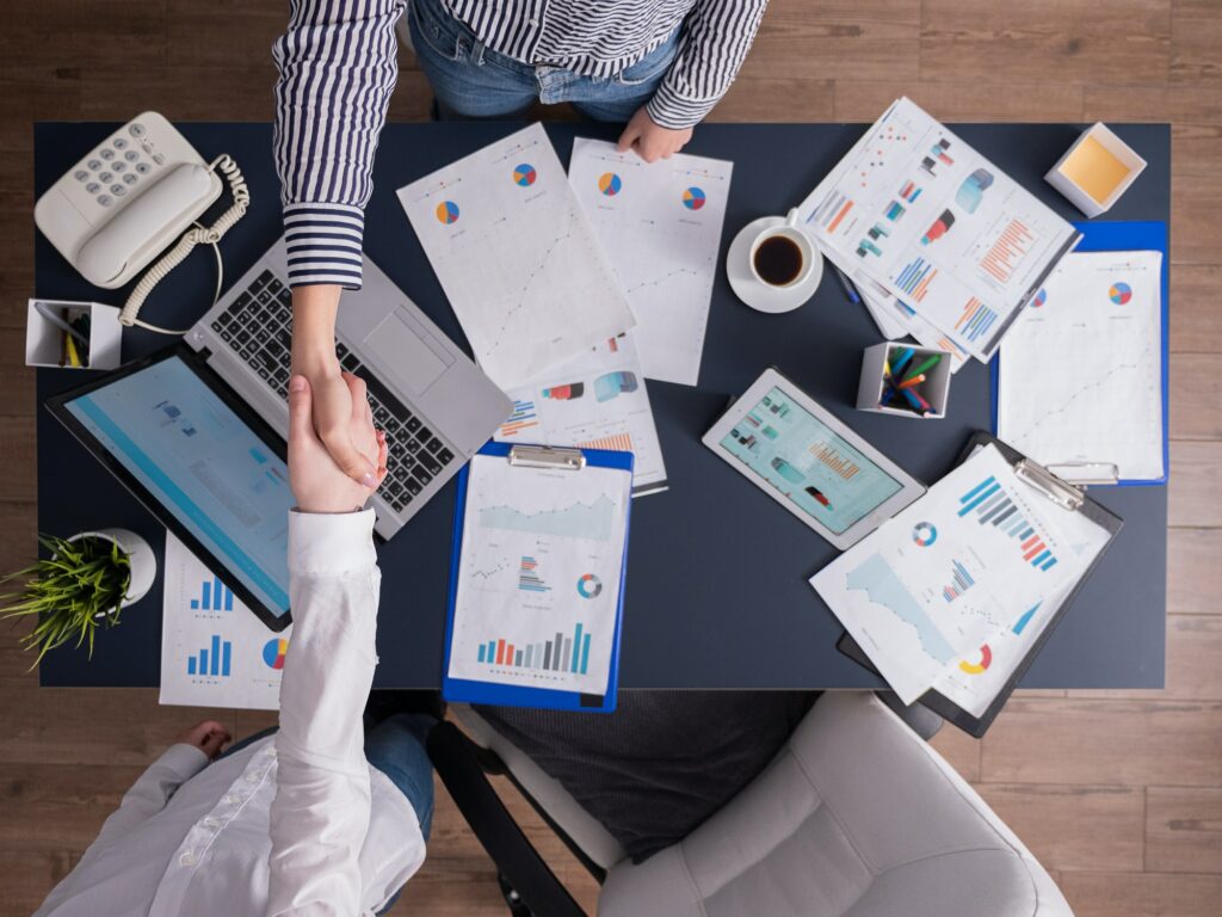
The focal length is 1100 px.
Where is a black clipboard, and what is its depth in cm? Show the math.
Location: (1068, 504)
Edge pixels: (946, 719), (1061, 479)
Apparent size = √((1061 − 946)² + (719 − 479)²) = 266 px
Real size ≈ 32.7 cm
Depth = focal length × real size ÷ apparent size = 1100 × 32.7 ÷ 266 = 135.2 cm
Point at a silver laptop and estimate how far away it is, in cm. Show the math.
Location: (375, 354)
Edge pixels: (221, 297), (482, 444)
Apparent size = √((482 − 221)² + (444 − 297)²) = 300 px
Real size ≈ 35.6 cm
Depth = focal length × real size ÷ apparent size = 1100 × 35.6 ÷ 300 = 130.5 cm
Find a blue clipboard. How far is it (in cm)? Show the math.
Location: (456, 562)
Edge pixels: (522, 705), (556, 448)
Apparent size = √((556 − 522)² + (705 − 448)²) = 259 px
Real size ≈ 31.4 cm
Depth = focal length × real size ÷ apparent size = 1100 × 31.4 ÷ 259 = 133.4 cm
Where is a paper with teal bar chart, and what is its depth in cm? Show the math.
Location: (952, 573)
Edge pixels: (855, 638), (1055, 505)
Apparent size = √((1055 − 855)² + (638 − 505)²) = 240 px
Real size ≈ 29.4 cm
Depth = focal length × real size ÷ apparent size = 1100 × 29.4 ÷ 240 = 134.8 cm
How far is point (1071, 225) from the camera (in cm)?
136.6
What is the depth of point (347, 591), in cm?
113.7
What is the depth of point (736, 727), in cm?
151.0
